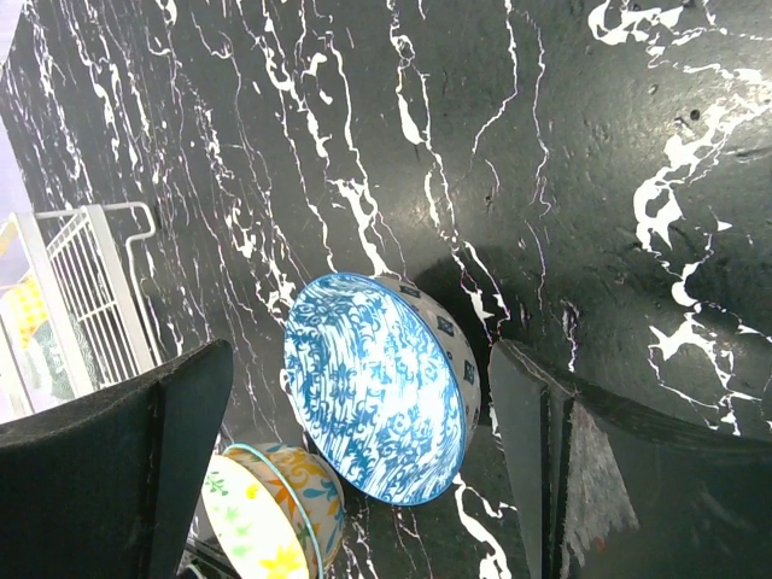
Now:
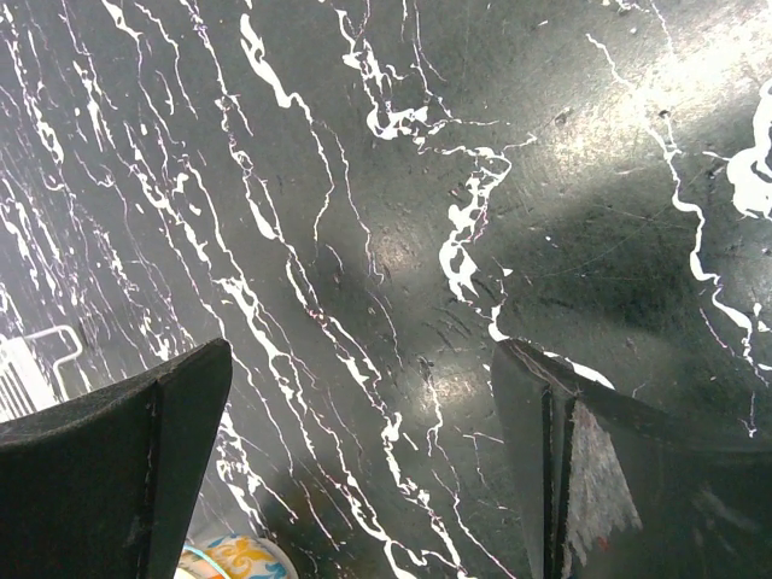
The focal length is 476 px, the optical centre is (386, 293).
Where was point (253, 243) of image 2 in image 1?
[391, 145]
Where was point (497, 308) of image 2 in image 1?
[693, 265]
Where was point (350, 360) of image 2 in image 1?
[476, 292]
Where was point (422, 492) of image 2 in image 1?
hidden
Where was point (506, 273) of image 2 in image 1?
[721, 227]
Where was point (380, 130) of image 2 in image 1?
[603, 32]
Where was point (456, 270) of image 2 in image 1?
[652, 214]
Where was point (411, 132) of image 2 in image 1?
[648, 38]
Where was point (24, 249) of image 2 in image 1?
[110, 115]
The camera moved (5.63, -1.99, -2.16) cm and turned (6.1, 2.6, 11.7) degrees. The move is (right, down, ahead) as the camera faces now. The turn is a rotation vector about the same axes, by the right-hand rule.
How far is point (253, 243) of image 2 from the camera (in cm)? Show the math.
In image 1: (391, 145)
Lens distortion: small
Corrected for the turn = (391, 145) rotated by (-6.1, -2.6, -11.7) degrees = (345, 203)
Parallax in x = 345 - 253 = 92 px
Pixels from centre = 345 - 386 = -41 px
Depth = (focal length × move right - pixels from centre × move ahead) / parallax = (476 × 5.63 - (-41) × (-2.16)) / 92 = (2679.88 - 88.56) / 92 = 2591.32 / 92 = 28.2 cm
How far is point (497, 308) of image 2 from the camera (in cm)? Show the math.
In image 1: (693, 265)
Lens distortion: small
Corrected for the turn = (693, 265) rotated by (-6.1, -2.6, -11.7) degrees = (655, 258)
Parallax in x = 655 - 497 = 158 px
Pixels from centre = 655 - 386 = 269 px
Depth = (focal length × move right - pixels from centre × move ahead) / parallax = (476 × 5.63 - 269 × (-2.16)) / 158 = (2679.88 - (-581.04)) / 158 = 3260.92 / 158 = 20.6 cm
